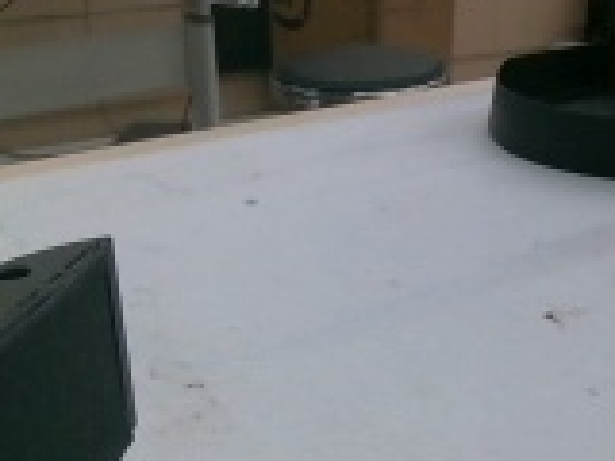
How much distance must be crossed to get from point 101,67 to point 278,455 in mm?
1875

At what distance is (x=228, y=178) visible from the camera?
40.8 centimetres

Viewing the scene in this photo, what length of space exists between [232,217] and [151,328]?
9.4cm

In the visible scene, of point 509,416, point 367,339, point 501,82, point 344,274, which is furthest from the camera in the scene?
point 501,82

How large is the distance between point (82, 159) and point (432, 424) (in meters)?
0.283

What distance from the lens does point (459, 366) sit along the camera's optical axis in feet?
0.809

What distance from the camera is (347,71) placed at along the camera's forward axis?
1.454m

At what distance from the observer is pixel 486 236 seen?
1.101ft

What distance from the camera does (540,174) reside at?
1.317ft

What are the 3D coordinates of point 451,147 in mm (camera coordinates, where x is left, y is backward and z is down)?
(-79, -444, -44)

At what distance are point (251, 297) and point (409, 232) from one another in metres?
0.079

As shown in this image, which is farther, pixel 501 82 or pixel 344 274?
pixel 501 82

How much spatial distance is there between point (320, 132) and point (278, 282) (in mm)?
185

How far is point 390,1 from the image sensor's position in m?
2.306

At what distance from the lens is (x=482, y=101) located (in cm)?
53.3

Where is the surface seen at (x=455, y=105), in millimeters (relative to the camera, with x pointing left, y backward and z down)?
(-95, -520, -79)

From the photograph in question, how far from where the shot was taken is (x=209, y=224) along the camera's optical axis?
0.359 metres

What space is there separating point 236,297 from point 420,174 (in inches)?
5.72

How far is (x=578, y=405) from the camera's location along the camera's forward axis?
22.5cm

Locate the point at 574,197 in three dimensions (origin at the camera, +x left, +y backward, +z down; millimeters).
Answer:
(-123, -371, -15)

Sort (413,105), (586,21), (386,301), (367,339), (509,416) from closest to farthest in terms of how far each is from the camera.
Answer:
1. (509,416)
2. (367,339)
3. (386,301)
4. (413,105)
5. (586,21)

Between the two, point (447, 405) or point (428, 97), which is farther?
point (428, 97)

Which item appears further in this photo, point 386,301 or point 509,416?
point 386,301
